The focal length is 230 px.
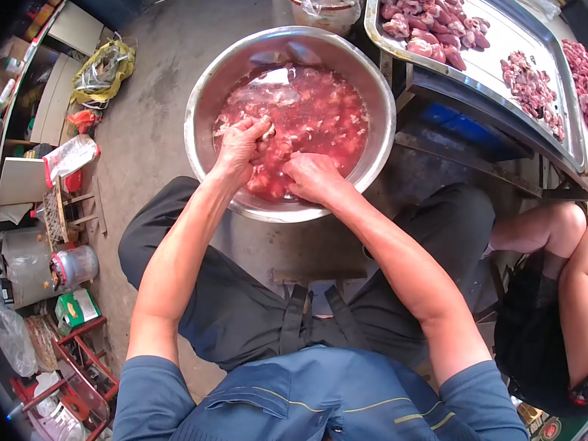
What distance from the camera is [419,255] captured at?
0.871 feet

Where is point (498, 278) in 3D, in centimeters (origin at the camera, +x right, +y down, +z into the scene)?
(78.1, 22.3, 61.1)

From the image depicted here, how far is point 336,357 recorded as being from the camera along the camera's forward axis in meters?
0.268

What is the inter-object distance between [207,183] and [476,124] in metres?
0.739

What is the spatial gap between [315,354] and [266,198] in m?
0.293

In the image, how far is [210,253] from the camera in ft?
1.308

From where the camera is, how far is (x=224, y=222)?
75.4 centimetres

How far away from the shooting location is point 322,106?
1.389ft

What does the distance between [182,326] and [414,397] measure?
369 mm

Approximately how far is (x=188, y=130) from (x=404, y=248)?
16.27 inches

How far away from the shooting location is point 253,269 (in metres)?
0.742

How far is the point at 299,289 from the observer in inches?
19.31

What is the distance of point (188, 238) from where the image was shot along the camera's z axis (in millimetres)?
290

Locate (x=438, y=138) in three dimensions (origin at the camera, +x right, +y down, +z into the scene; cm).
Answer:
(50.1, -29.3, 66.2)

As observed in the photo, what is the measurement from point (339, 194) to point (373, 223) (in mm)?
65

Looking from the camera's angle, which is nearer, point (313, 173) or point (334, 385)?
point (334, 385)

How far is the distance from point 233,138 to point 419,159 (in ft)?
2.035

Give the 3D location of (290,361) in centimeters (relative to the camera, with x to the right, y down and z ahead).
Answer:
(-0.7, 18.9, 27.1)

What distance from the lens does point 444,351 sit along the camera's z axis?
190 mm
